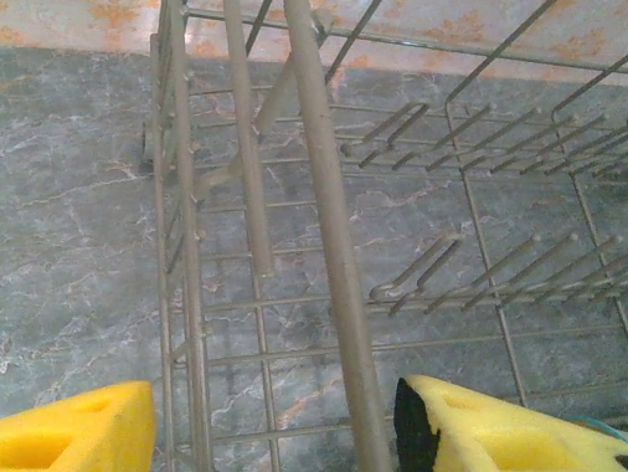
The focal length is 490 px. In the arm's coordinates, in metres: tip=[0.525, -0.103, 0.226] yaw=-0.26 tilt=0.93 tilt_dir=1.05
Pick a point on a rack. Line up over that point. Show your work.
Rack: pixel (494, 261)
Going straight down, the gripper lands at: (157, 433)
Offset right in the image: about 0.253 m
Offset up in the image: about 0.126 m
Image right, in the arm's axes = (cos(yaw), sin(yaw)) = (cos(-0.26), sin(-0.26)) = (0.966, -0.257)
Image up, in the arm's axes = (-sin(yaw), cos(yaw)) = (0.257, 0.966)
Move = offset right * image right + offset up * image up = 0.253 * (0.966, -0.257) + 0.126 * (0.257, 0.966) = (0.277, 0.057) m
Goal = tip + move = (0.525, -0.103) + (0.277, 0.057) = (0.802, -0.046) m
Distance to move = sqrt(0.277^2 + 0.057^2) = 0.283 m
Lined up already (within 0.02 m)? 0.283 >= 0.02, so no
